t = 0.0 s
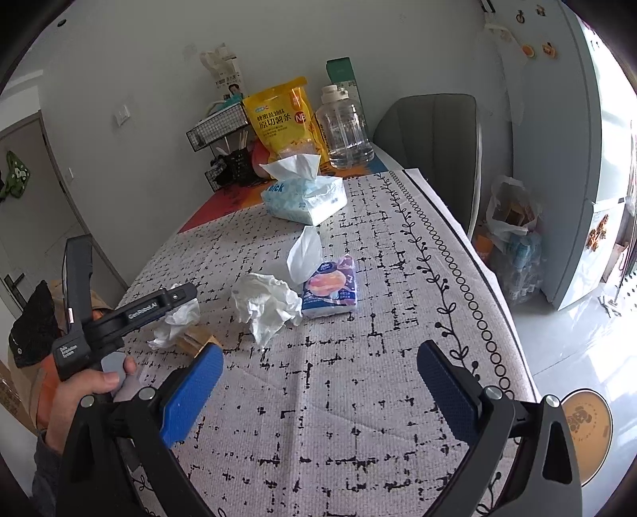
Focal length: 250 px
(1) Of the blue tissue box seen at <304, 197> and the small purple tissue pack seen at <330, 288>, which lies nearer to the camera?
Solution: small purple tissue pack
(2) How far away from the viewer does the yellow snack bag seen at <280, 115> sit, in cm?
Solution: 59.9
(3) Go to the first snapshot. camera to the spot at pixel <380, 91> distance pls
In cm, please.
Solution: 75.5
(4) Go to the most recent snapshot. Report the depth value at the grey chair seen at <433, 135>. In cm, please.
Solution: 69.2
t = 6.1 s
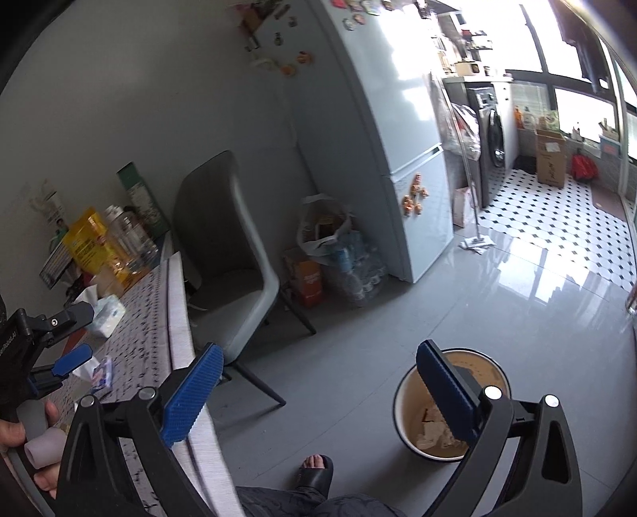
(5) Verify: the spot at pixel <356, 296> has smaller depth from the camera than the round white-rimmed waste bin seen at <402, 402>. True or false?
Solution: False
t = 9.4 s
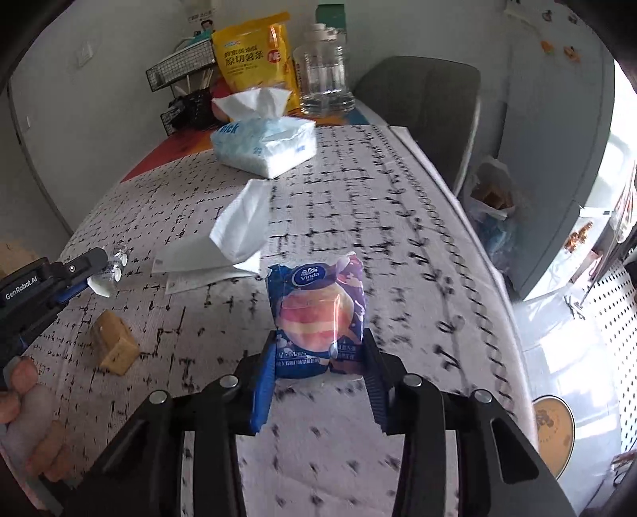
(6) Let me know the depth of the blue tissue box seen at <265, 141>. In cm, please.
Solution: 25.5
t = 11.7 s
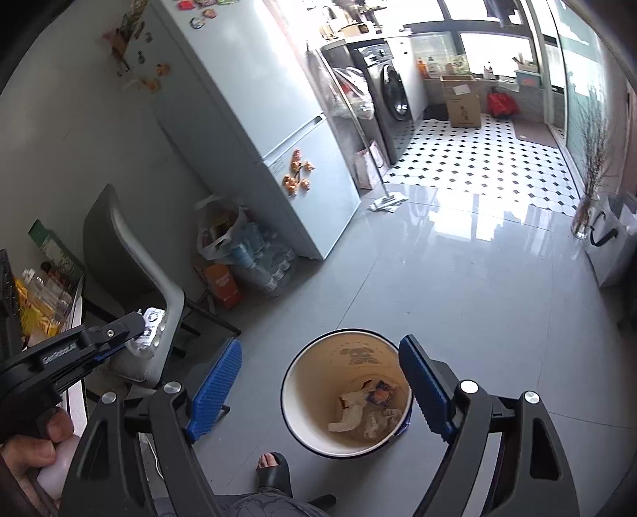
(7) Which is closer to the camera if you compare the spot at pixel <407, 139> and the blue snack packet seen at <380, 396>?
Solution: blue snack packet seen at <380, 396>
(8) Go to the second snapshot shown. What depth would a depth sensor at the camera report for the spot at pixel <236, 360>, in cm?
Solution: 71.8
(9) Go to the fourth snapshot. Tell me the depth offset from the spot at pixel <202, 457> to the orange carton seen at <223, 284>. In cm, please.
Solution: 40.9
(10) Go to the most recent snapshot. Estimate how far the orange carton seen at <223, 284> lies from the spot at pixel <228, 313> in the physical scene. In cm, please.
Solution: 17.1
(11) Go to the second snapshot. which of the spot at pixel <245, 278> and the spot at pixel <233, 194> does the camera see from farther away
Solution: spot at pixel <245, 278>
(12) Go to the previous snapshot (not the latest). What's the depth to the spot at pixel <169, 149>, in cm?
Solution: 50.3
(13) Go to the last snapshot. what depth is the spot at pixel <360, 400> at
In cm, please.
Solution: 54.9
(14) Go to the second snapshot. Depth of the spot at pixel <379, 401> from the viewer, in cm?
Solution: 80.5
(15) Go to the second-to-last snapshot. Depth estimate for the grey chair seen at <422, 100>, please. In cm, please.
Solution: 58.0
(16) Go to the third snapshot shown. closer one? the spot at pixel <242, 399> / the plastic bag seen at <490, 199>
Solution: spot at pixel <242, 399>
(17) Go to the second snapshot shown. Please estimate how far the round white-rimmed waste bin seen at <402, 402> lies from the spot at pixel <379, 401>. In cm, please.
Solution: 43.3
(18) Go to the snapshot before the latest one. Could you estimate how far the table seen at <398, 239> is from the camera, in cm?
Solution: 19.8
